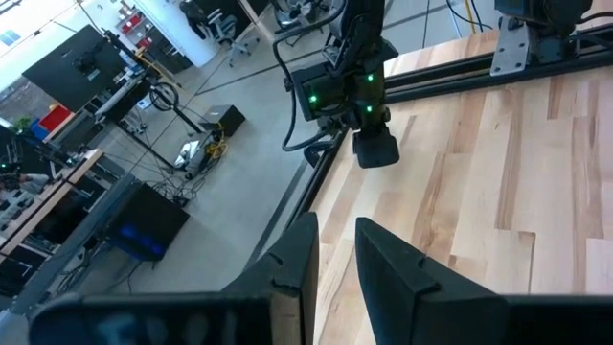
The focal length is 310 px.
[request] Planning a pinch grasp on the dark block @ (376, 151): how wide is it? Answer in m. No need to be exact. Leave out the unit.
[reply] 0.06
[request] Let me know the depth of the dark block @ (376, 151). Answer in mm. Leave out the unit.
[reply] 474
